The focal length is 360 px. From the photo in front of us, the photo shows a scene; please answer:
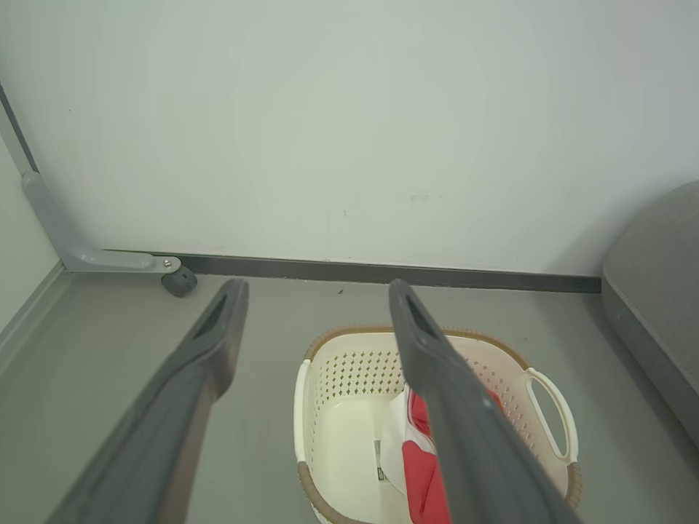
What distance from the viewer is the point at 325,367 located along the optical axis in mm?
476

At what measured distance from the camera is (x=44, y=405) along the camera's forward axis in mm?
461

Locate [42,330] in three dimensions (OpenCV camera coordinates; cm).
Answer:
(-54.2, 12.1, 55.0)

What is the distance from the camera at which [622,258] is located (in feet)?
2.154

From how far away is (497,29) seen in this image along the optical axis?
0.479 m

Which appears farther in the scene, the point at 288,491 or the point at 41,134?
the point at 41,134

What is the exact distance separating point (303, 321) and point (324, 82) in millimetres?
397

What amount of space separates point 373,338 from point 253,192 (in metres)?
0.325

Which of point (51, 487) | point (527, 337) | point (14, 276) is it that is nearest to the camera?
point (51, 487)

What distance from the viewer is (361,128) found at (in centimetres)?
54.8

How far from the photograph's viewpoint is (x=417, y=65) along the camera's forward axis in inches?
19.68

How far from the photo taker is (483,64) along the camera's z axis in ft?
1.657

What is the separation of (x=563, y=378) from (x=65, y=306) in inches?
35.91

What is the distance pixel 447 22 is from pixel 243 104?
294 millimetres

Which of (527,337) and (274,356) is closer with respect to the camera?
(274,356)

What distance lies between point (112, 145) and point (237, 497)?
0.557m

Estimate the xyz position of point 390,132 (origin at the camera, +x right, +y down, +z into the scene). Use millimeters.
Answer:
(62, -198, 556)

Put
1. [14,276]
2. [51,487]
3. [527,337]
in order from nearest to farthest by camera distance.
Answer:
[51,487]
[14,276]
[527,337]

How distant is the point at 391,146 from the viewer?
1.873ft

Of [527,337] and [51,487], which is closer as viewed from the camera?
[51,487]

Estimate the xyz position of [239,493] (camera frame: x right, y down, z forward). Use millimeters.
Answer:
(-141, 302, 423)

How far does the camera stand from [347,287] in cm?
73.0

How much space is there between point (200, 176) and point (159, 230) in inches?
5.93
